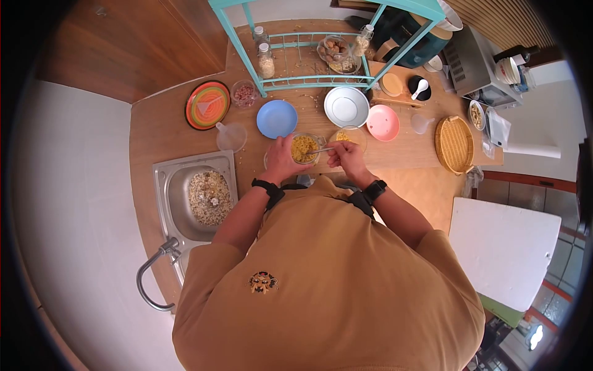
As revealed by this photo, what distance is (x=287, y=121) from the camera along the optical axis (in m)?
0.651

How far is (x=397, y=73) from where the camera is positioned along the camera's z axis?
627mm

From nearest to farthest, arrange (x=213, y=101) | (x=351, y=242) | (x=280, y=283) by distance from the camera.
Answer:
1. (x=280, y=283)
2. (x=351, y=242)
3. (x=213, y=101)

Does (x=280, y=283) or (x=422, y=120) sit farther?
(x=422, y=120)

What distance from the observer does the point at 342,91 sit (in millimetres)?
612

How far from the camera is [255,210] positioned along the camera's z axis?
458mm

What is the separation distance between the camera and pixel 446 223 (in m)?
1.773

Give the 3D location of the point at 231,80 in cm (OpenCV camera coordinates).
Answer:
(-29.1, -43.3, 65.1)

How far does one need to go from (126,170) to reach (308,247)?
38.33 inches

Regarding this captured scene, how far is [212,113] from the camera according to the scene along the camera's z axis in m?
0.650

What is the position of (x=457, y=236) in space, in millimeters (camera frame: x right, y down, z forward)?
(1846, 597, 1653)

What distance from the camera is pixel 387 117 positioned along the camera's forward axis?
2.228 ft

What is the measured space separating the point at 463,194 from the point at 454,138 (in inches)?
67.20

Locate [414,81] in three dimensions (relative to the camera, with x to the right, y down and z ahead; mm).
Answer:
(478, -446, 616)

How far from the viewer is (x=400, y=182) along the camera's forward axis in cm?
162.2

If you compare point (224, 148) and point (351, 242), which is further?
point (224, 148)

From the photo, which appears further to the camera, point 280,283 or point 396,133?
point 396,133

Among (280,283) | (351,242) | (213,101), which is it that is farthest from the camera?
(213,101)

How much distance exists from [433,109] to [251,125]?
0.826 metres

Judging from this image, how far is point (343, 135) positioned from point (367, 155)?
119mm

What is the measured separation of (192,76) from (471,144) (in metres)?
1.397

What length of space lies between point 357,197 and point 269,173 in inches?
9.60

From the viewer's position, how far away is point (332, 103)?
63.2 centimetres
